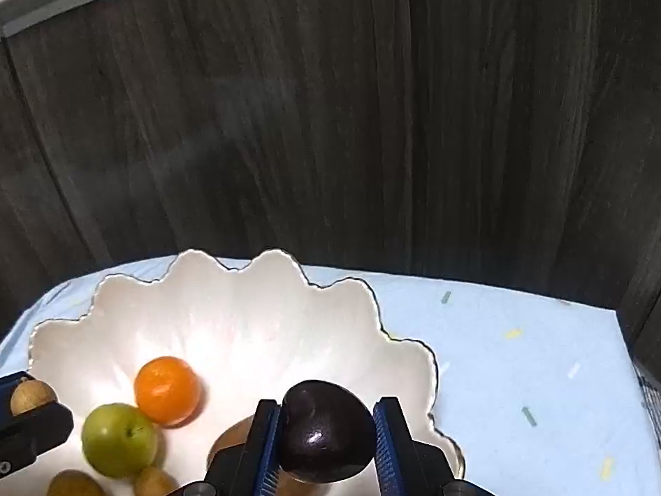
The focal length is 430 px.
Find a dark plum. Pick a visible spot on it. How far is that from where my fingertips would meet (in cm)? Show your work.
Where the fingertips would meet: at (329, 415), depth ≈ 12.9 cm
Dark plum: at (325, 441), depth ≈ 10.2 cm
Ahead = object depth − fingertip depth = 10.2 − 12.9 = -2.7 cm
Right of the fingertips ≈ -0.1 cm
Down from the fingertips ≈ -0.1 cm
Straight-line distance = √(ahead² + right² + down²) = √((-2.7)² + (-0.1)² + (-0.1)²) = 2.7 cm
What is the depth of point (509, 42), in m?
0.317
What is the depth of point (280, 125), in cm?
47.1
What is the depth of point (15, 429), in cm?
11.8
